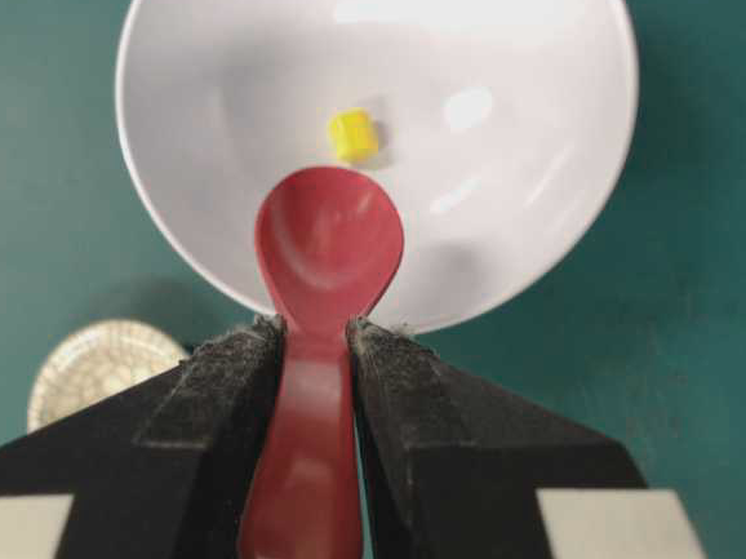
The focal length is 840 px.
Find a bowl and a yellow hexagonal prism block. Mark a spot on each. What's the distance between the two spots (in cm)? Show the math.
Bowl: pixel (183, 177), depth ≈ 26.6 cm
Yellow hexagonal prism block: pixel (352, 134), depth ≈ 29.0 cm
Offset in the image plane ≈ 5.7 cm
Depth offset = 29.0 - 26.6 = 2.4 cm
Distance = √(offset in the image plane² + depth offset²) = √(5.7² + 2.4²) = 6.2 cm
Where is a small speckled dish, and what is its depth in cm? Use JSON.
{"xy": [98, 363], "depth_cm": 29.0}
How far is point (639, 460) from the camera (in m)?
0.30
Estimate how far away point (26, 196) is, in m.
0.32
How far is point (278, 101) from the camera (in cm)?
30.0
